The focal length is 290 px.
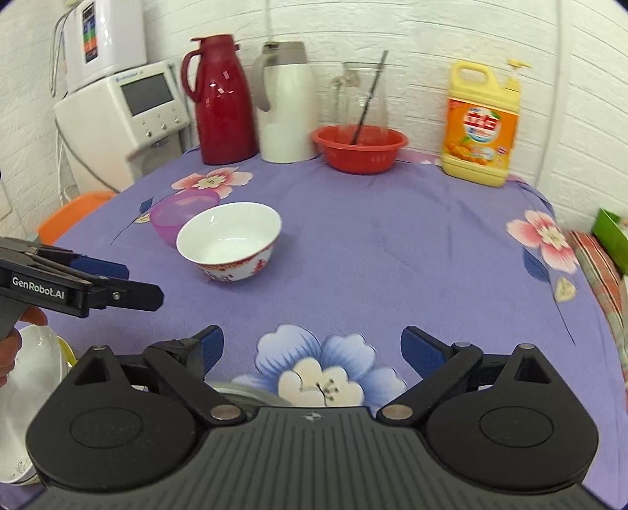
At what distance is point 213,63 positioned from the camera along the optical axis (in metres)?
0.493

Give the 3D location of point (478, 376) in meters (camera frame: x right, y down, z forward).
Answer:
(0.051, 0.038, 0.076)

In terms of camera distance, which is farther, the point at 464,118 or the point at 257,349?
the point at 464,118

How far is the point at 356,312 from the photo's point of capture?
270 mm

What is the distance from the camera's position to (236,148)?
23.73 inches

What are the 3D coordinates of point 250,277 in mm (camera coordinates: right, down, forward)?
(-68, 23, 311)

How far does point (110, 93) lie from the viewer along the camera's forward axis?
49.7 cm

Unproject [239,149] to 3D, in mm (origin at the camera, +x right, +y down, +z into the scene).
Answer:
(-165, -237, 607)

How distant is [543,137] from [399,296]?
56.5 centimetres

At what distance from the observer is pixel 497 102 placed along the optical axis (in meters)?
0.394

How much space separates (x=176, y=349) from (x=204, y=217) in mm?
257

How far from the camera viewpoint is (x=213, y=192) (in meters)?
0.388

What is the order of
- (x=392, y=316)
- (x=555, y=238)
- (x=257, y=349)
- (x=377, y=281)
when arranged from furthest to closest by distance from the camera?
(x=555, y=238) > (x=377, y=281) > (x=392, y=316) > (x=257, y=349)

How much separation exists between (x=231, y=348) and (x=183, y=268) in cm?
13.8

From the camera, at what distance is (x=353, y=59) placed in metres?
0.535

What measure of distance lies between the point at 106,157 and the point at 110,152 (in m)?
0.033

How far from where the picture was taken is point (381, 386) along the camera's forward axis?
0.207 metres

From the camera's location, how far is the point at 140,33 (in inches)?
20.41

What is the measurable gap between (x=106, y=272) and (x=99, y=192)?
725 millimetres

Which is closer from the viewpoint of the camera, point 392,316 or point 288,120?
point 392,316

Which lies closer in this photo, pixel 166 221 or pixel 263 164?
pixel 166 221

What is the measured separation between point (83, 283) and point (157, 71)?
776 mm

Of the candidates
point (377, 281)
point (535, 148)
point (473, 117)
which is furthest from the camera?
point (535, 148)
